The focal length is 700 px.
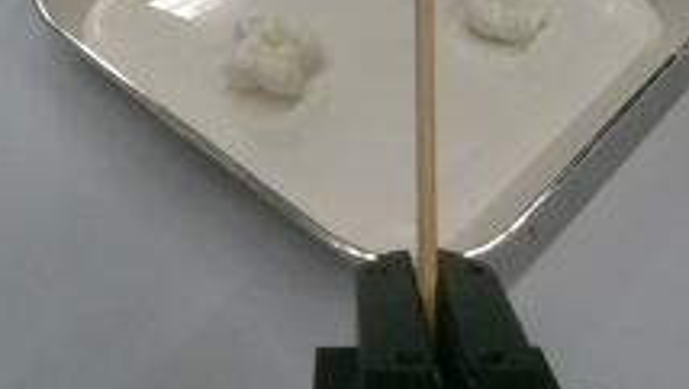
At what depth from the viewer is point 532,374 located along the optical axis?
7.3 centimetres

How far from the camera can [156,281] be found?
6.26 inches

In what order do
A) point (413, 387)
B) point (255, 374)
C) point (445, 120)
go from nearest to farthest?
point (413, 387)
point (255, 374)
point (445, 120)

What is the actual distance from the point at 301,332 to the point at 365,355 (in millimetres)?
76

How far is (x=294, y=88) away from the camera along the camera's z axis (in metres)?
0.188

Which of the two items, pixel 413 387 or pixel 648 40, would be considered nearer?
pixel 413 387

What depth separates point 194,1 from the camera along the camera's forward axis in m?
0.215

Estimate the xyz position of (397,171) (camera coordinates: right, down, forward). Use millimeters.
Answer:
(13, -5, 179)

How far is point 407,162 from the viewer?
0.181m

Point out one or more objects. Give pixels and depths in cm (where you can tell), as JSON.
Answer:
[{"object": "skewer", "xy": [426, 78]}, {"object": "tray", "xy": [565, 91], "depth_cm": 19.8}]

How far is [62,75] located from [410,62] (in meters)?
0.097

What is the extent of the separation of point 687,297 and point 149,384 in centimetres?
12.4

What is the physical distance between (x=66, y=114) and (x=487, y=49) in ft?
0.389

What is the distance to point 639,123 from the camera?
195 millimetres

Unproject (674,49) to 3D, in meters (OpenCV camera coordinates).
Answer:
(0.086, -0.037, 0.186)

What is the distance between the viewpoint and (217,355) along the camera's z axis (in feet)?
0.487

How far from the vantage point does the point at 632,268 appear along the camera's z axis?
0.543ft

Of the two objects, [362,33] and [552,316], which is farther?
[362,33]
